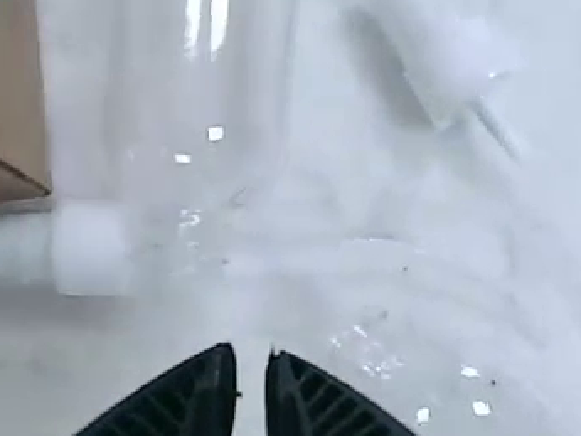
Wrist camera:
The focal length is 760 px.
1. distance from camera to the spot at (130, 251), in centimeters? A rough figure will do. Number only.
19
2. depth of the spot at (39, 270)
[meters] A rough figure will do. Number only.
0.19
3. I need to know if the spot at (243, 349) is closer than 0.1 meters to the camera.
no
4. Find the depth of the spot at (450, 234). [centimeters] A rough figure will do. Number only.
20
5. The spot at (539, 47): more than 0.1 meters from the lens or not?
yes
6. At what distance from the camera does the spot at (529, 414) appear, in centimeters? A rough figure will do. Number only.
19
